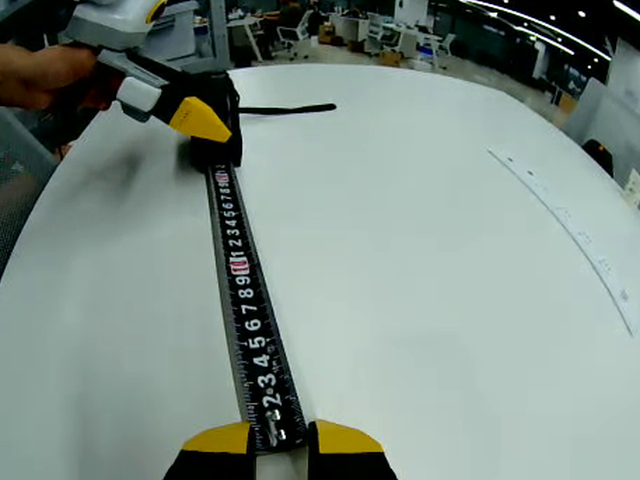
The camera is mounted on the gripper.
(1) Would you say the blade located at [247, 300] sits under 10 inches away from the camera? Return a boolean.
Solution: true
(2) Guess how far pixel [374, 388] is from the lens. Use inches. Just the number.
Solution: 5.3
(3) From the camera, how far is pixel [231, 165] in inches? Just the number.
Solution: 9.8
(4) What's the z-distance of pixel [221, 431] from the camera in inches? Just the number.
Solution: 3.1
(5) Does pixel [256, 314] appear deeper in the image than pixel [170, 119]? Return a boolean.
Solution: false
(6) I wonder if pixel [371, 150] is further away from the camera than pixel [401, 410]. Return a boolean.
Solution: true
